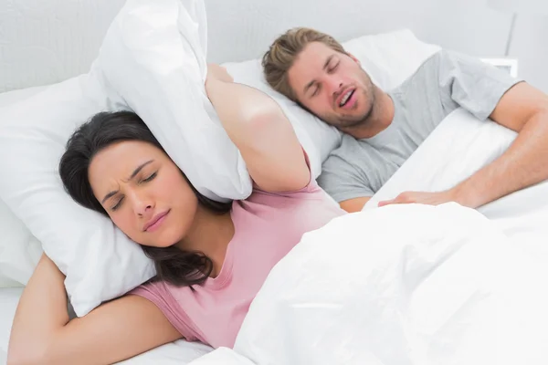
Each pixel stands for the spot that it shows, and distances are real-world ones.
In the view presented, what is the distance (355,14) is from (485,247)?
1.14 metres

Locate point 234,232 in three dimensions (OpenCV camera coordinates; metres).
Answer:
(-0.08, 0.09, 1.01)

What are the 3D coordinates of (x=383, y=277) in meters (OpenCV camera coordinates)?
(0.15, 0.13, 0.72)

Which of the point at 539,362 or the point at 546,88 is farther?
the point at 546,88

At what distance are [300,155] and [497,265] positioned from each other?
350 millimetres

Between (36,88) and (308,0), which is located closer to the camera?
(36,88)

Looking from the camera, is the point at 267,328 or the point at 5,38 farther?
the point at 5,38

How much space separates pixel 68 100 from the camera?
41.9 inches

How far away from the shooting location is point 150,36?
94 centimetres

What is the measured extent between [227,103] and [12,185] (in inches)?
16.4

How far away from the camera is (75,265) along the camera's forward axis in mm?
911

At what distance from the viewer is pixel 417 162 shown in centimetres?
119

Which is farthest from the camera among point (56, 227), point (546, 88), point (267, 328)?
point (546, 88)

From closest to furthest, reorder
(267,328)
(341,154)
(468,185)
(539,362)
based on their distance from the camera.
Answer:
(539,362)
(267,328)
(468,185)
(341,154)

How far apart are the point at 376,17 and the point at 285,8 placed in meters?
0.39

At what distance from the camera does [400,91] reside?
57.6 inches

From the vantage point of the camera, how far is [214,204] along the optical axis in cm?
100

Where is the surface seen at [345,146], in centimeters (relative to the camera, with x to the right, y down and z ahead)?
(19, -10, 142)

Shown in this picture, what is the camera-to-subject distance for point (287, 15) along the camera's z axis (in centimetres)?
154

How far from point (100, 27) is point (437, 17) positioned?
1.25 m

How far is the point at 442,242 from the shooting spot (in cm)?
76

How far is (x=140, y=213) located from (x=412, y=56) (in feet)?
3.55

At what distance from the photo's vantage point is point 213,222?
1.01 metres
